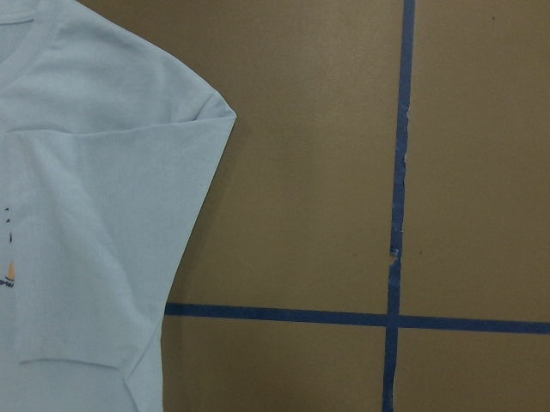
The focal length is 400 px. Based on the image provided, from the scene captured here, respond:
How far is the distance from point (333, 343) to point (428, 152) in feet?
0.58

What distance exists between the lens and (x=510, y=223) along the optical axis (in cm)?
33.4

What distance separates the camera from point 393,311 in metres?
0.32

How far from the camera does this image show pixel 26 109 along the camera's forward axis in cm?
32.0

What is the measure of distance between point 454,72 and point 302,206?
17.4 centimetres

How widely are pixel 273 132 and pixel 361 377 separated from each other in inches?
8.32

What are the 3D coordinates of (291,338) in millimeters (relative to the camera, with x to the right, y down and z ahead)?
(13, 108, 319)

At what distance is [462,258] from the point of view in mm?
330

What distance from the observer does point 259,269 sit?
1.056 feet

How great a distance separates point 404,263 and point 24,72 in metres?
0.35

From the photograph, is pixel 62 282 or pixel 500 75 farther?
pixel 500 75

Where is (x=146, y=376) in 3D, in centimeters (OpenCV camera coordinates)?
(-9.9, 13.1, 30.3)

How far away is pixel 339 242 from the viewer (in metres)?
0.33

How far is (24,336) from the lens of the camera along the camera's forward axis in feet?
1.00

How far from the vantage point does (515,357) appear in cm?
32.7

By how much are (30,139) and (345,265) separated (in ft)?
0.90

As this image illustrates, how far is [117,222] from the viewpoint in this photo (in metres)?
0.32

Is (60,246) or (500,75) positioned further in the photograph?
(500,75)

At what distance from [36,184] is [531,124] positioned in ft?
1.36

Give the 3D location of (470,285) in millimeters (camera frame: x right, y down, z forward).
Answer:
(161, 67, 329)
